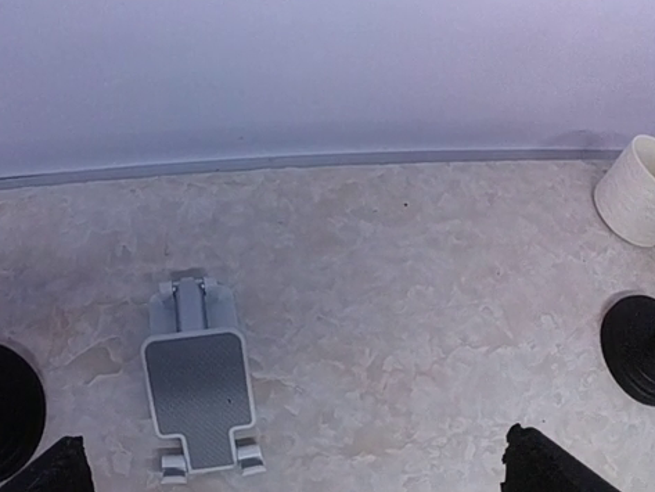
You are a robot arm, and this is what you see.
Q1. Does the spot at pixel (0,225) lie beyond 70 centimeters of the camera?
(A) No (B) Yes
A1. A

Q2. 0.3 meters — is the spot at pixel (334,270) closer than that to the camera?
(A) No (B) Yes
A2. A

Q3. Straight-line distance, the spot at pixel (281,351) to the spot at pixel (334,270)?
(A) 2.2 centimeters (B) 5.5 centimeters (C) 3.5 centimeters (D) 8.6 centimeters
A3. D

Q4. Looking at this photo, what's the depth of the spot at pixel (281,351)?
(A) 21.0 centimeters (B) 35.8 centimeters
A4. B

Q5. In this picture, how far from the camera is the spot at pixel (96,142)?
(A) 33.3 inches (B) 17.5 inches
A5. B

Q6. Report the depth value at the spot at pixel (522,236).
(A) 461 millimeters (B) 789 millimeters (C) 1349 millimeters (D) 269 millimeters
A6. A

